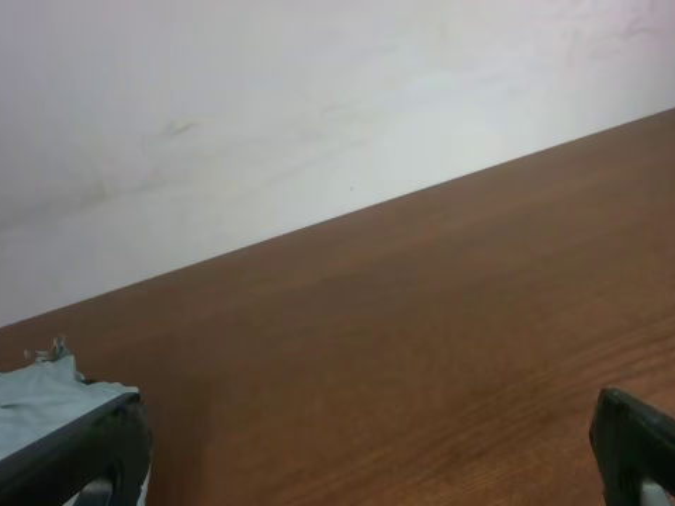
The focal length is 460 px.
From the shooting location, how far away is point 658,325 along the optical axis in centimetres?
31.9

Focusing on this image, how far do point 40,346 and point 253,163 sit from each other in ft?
1.053

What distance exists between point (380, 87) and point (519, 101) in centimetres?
21.0

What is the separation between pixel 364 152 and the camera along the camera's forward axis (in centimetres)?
61.7

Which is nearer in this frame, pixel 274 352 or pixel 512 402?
pixel 512 402

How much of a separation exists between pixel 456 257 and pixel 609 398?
0.395 m

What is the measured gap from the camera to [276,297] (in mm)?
499

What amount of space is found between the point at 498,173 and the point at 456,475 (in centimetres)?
47.7

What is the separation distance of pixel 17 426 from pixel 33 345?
1.012 ft

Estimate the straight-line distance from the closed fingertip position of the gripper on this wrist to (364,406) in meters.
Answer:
0.248

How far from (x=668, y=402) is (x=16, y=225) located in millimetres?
667

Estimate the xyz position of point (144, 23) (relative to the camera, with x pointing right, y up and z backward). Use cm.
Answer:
(-20.8, 24.9, -50.9)

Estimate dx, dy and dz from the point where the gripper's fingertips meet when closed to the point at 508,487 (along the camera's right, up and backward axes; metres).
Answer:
(0.090, -0.099, -0.155)

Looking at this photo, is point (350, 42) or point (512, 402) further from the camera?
point (350, 42)

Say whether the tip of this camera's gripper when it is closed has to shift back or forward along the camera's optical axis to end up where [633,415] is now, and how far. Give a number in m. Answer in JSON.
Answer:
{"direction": "back", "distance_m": 0.018}

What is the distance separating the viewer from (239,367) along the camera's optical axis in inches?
16.07

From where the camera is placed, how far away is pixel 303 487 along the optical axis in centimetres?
28.7

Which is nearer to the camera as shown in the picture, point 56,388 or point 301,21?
point 56,388

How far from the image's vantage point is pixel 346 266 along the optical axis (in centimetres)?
51.8

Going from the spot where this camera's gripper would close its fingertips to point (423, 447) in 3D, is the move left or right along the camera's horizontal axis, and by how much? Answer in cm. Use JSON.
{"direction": "right", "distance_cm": 4.9}

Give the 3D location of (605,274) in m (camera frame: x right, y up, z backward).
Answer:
(0.237, -0.019, -0.384)

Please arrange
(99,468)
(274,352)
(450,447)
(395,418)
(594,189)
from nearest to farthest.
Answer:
(99,468)
(450,447)
(395,418)
(274,352)
(594,189)

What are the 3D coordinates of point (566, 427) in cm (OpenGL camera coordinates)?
(14.1, -10.8, -27.1)

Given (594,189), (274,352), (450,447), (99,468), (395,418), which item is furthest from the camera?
(594,189)

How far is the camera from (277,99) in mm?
567

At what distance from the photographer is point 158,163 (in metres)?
0.569

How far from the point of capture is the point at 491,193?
1.919 feet
